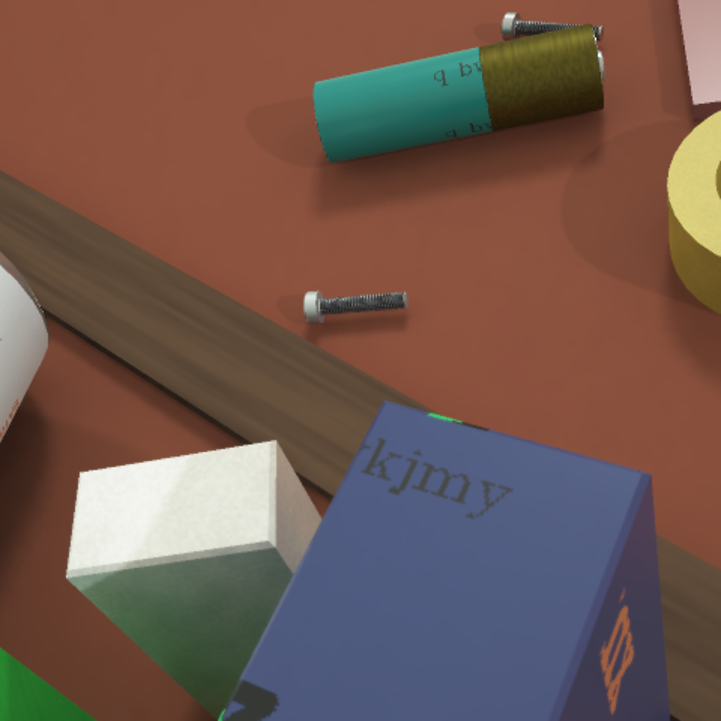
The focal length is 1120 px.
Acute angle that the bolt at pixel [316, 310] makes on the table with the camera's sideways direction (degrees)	5
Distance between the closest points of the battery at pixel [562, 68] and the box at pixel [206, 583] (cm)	12
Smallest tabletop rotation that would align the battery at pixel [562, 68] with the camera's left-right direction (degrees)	1
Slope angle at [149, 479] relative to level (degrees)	0
